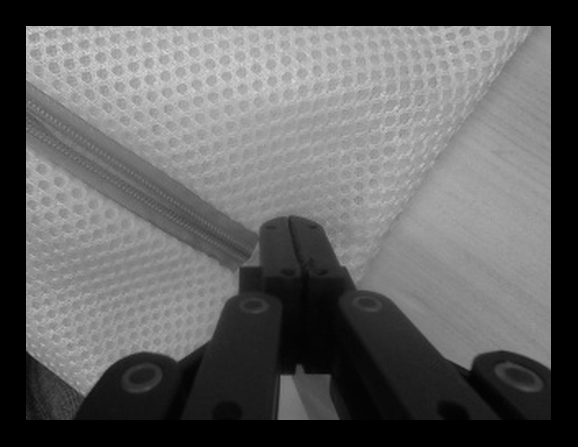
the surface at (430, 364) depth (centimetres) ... 5
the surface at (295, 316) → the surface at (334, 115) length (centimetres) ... 7
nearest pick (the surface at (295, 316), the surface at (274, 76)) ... surface at (295, 316)
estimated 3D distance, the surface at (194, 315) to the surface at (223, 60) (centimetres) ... 8
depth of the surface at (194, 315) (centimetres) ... 10
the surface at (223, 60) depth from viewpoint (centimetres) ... 11
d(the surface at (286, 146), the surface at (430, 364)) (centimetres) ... 7
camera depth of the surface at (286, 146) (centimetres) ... 11
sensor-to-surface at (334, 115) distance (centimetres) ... 11
